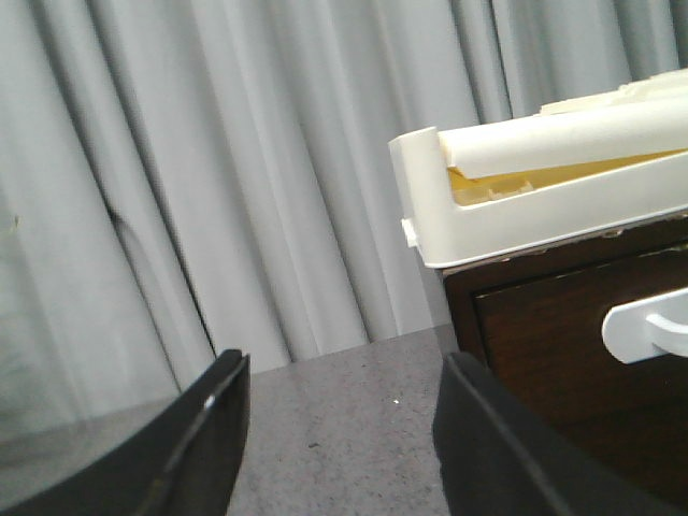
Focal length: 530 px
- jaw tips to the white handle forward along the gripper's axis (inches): 5
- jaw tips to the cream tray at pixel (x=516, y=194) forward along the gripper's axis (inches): 7
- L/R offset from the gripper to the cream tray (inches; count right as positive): +4
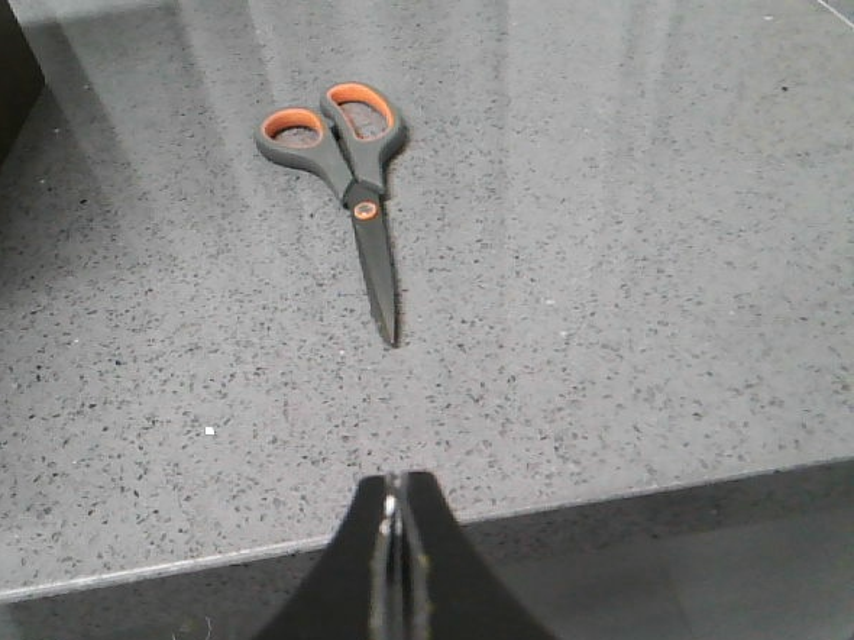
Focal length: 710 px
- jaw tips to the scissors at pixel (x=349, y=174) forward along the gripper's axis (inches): 10
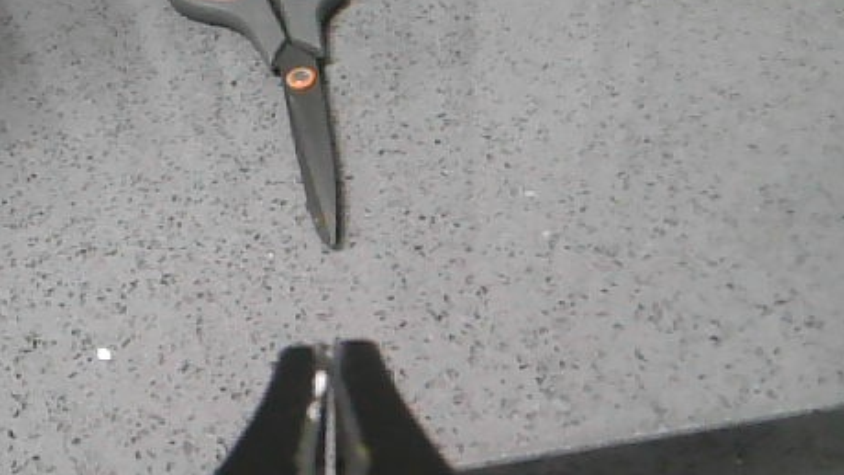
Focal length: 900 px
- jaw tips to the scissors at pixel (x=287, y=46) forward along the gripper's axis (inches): 10
